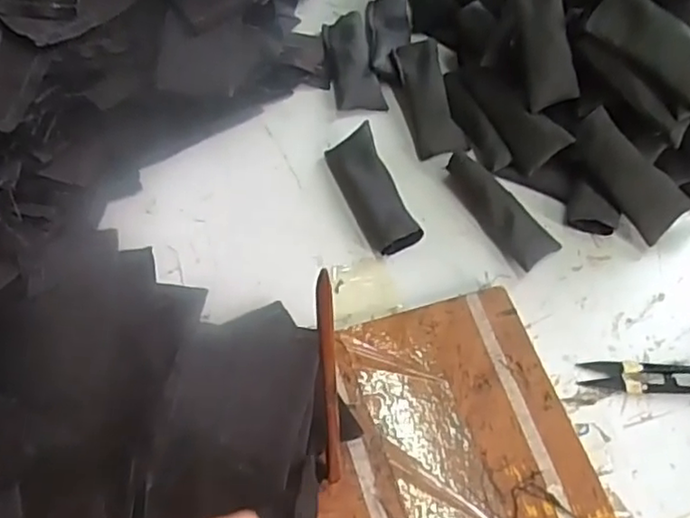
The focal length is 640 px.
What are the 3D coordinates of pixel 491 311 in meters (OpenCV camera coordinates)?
(0.102, 0.036, 0.441)

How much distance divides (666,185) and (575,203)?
0.214 ft

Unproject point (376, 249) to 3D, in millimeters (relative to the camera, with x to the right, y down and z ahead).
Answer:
(23, -7, 468)

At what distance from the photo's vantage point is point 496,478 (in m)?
0.383

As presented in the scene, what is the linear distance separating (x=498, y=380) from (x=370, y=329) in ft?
0.298

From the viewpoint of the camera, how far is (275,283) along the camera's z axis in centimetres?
45.6

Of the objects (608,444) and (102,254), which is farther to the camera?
(102,254)

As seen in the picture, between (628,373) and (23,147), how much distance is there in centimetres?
44.4

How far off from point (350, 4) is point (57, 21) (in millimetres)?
271

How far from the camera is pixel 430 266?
0.474m

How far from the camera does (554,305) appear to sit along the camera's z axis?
45.8 cm

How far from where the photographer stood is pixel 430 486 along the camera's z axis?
1.246 ft

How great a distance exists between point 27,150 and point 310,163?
0.663 feet

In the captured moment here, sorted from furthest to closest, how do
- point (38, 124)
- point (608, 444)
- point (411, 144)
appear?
point (411, 144)
point (38, 124)
point (608, 444)

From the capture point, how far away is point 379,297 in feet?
1.504

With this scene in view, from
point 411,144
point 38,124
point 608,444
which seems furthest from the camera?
point 411,144

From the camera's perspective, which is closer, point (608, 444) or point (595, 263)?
point (608, 444)

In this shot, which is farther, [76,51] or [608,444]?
[76,51]

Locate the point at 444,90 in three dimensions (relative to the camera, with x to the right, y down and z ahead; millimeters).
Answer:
(82, -140, 529)

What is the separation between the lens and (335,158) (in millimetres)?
504

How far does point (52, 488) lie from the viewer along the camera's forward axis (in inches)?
14.15

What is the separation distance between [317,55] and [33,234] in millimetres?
276

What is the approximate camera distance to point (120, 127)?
0.479 meters
